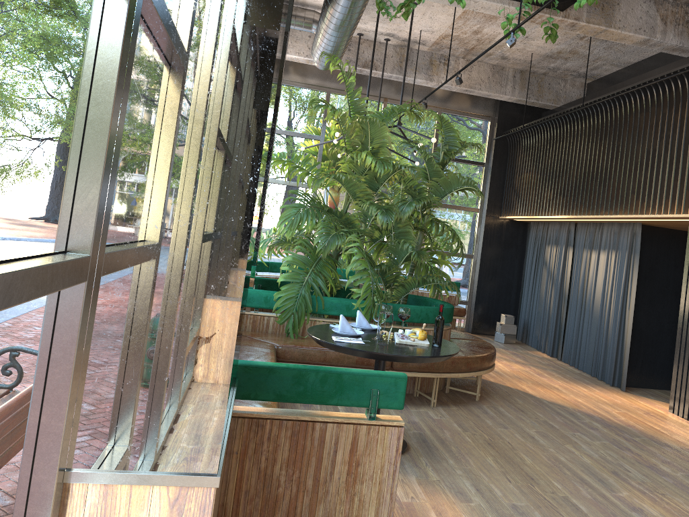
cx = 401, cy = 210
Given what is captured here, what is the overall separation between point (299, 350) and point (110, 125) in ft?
12.4

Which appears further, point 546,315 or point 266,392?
point 546,315

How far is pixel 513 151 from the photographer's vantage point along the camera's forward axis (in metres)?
10.2

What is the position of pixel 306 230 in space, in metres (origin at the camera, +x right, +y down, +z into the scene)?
(-0.90, 0.19, 5.66)

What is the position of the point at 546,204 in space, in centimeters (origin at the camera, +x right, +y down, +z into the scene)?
(213, -9, 879)

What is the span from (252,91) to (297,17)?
22.2 ft

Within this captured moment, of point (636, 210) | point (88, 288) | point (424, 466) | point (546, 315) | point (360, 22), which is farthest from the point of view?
point (546, 315)

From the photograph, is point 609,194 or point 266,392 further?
point 609,194

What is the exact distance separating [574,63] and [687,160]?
361cm

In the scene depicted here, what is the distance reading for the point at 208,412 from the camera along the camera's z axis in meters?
1.63

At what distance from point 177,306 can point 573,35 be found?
7.45 m

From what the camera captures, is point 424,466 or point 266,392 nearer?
point 266,392

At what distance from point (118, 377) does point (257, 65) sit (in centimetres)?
92

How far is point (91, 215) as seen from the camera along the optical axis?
4.95 ft

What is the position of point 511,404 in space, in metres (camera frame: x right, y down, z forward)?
(1.08, 1.90, 5.86)

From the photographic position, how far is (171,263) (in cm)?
161

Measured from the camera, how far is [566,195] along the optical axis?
8200 mm

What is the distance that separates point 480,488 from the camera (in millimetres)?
3718

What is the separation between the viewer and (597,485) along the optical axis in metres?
4.01

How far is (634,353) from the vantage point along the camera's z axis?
743 centimetres

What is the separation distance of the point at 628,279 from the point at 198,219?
669 centimetres

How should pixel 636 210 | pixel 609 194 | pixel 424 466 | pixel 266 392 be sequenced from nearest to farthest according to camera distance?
pixel 266 392
pixel 424 466
pixel 636 210
pixel 609 194

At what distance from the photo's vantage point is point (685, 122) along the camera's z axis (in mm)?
5972
